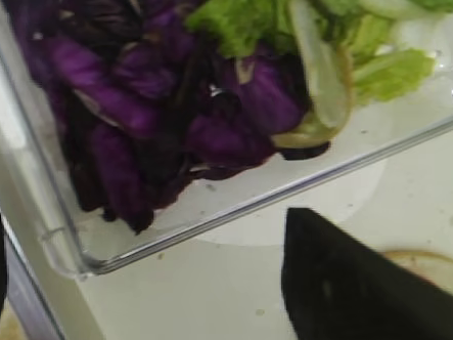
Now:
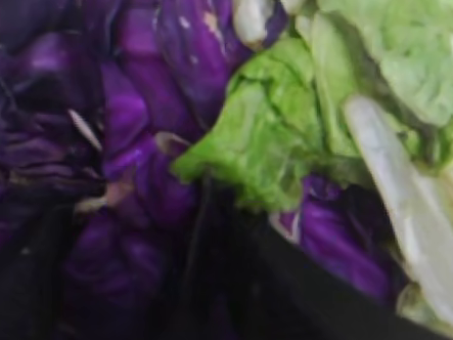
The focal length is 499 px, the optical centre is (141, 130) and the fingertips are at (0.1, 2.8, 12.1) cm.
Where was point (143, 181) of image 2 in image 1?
[165, 35]
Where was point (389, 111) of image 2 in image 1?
[313, 5]
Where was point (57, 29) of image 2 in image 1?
out of view
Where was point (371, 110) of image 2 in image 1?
[303, 4]
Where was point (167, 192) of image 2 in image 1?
[179, 41]
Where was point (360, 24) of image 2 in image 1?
out of view
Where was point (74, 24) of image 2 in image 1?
out of view
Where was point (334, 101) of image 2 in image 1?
out of view
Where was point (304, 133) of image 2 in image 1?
[262, 14]
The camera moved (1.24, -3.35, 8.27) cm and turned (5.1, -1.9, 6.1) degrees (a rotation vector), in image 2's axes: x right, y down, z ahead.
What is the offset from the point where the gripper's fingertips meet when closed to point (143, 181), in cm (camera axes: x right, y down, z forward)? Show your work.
Match in image 1: (165, 35)
Lens distortion: small
Without the rotation = (165, 35) rotated by (-5.1, 1.9, -6.1) degrees = (173, 77)
Disparity in y = 77 − 181 = -104 px
Pixels from centre = 77 − 130 = -53 px
Depth = (focal length × move down − pixels from centre × move ahead) ÷ disparity = (499 × (-3.35) − (-53) × 8.27) ÷ (-104) = (-1671.65 − (-438.31)) ÷ (-104) = -1233.34 ÷ (-104) = 11.9 cm
Right of the camera = (x − centre x) × depth ÷ focal length = (143 − 141) × 11.9 ÷ 499 = 0.0 cm
Down from the camera = (y − centre y) × depth ÷ focal length = (181 − 130) × 11.9 ÷ 499 = 1.2 cm
From the fingertips = (right, down, depth) − fingertips = (0.0, 1.2, 11.9) − (0.1, 2.8, 12.1) = (-0.1, -1.6, -0.2) cm
Between the fingers? maybe
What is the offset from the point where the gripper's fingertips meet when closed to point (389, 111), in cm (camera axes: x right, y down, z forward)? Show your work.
Match in image 1: (313, 5)
Lens distortion: small
Without the rotation = (313, 5) rotated by (-5.1, 1.9, -6.1) degrees = (316, 32)
Disparity in y = 32 − 111 = -79 px
Pixels from centre = 32 − 130 = -98 px
Depth = (focal length × move down − pixels from centre × move ahead) ÷ disparity = (499 × (-3.35) − (-98) × 8.27) ÷ (-79) = (-1671.65 − (-810.46)) ÷ (-79) = -861.19 ÷ (-79) = 10.9 cm
Right of the camera = (x − centre x) × depth ÷ focal length = (389 − 141) × 10.9 ÷ 499 = 5.4 cm
Down from the camera = (y − centre y) × depth ÷ focal length = (111 − 130) × 10.9 ÷ 499 = -0.4 cm
From the fingertips = (right, down, depth) − fingertips = (5.4, -0.4, 10.9) − (0.1, 2.8, 12.1) = (5.3, -3.2, -1.2) cm
Between the fingers? no
